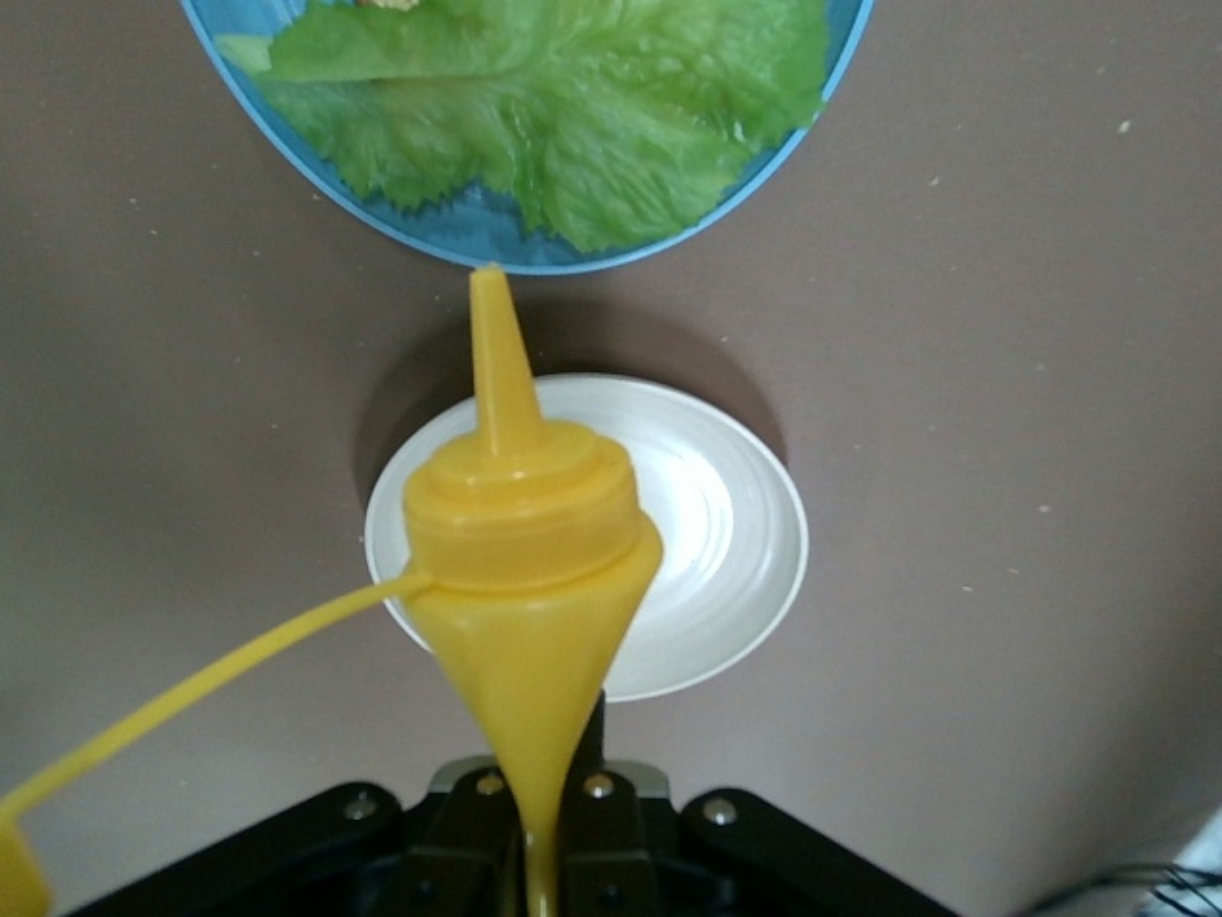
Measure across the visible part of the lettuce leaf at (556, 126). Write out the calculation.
Real size: about 15.9 cm
Edges: (293, 126), (802, 126)
Apparent size = 802 - 293 = 509 px
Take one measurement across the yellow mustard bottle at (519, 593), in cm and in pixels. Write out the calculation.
Real size: about 3.7 cm
Edges: (411, 561), (627, 625)
Apparent size = sqrt((627 - 411)^2 + (625 - 561)^2) = 225 px
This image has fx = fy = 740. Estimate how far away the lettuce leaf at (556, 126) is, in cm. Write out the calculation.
Distance = focal length * real size / apparent size = 740 * 15.9 / 509 = 23.1 cm
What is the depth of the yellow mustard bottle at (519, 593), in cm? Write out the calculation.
Distance = focal length * real size / apparent size = 740 * 3.7 / 225 = 12.2 cm
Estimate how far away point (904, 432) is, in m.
0.326
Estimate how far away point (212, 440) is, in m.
0.327
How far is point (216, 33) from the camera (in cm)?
21.0
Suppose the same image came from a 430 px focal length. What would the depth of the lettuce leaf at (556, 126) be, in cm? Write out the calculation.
Distance = focal length * real size / apparent size = 430 * 15.9 / 509 = 13.4 cm
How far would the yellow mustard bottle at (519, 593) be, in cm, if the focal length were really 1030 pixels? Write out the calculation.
Distance = focal length * real size / apparent size = 1030 * 3.7 / 225 = 16.9 cm
